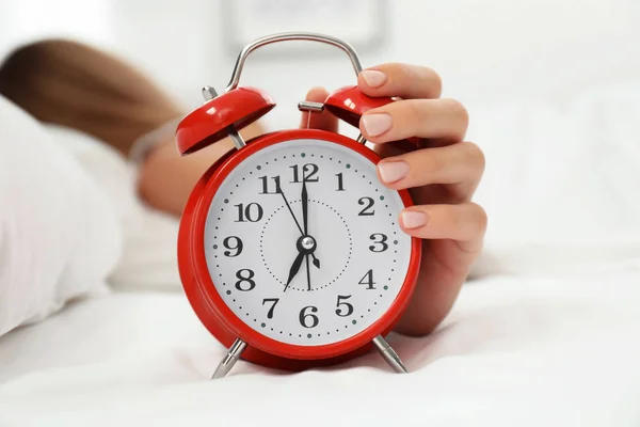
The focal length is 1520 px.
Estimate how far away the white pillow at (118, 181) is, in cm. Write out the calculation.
Edge pixels: (46, 126), (178, 291)
Actual size: about 12.1 cm
Apparent size = sqrt((178 - 46)^2 + (291 - 126)^2) = 211 px
Depth = focal length * actual size / apparent size = 1520 * 12.1 / 211 = 87.2 cm
